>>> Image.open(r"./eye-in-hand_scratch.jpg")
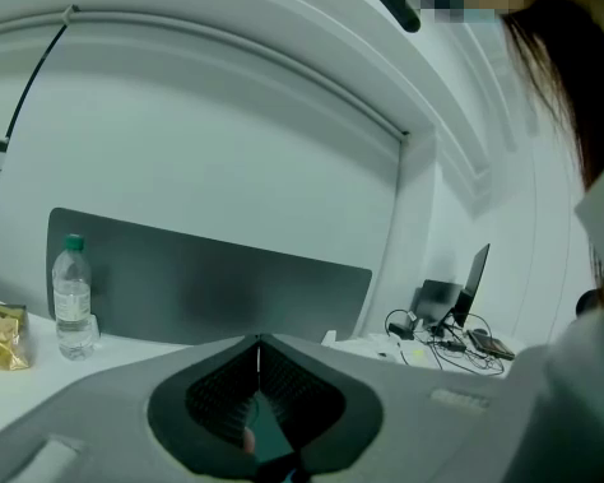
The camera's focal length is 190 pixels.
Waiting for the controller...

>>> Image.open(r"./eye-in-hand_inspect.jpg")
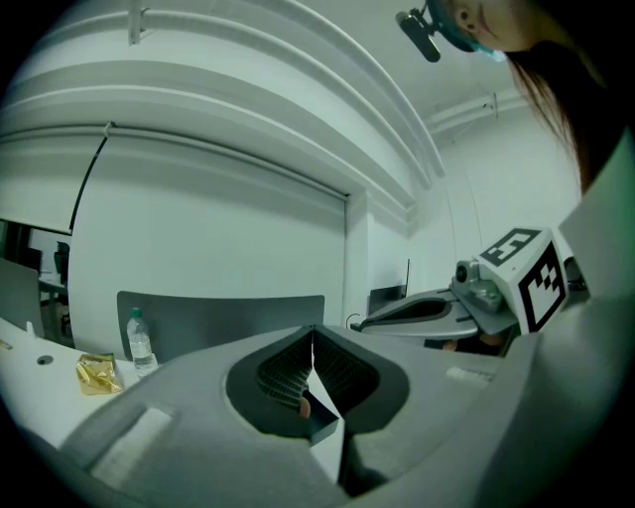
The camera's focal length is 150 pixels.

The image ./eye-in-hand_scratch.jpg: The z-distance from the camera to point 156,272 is 289 millimeters.
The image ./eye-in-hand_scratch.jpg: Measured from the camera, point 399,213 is 1034 millimeters away.
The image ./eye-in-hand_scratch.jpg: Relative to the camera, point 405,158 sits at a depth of 1041 millimeters.
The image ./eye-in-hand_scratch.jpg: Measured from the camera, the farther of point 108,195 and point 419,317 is point 419,317.
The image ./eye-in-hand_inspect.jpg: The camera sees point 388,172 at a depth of 1284 millimeters.
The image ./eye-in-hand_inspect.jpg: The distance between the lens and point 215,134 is 600 millimeters.
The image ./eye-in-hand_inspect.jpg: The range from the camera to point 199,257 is 622 millimeters.
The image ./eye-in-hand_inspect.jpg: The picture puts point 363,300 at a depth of 1054 millimeters.
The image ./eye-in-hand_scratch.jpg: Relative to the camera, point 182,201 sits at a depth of 529 millimeters.
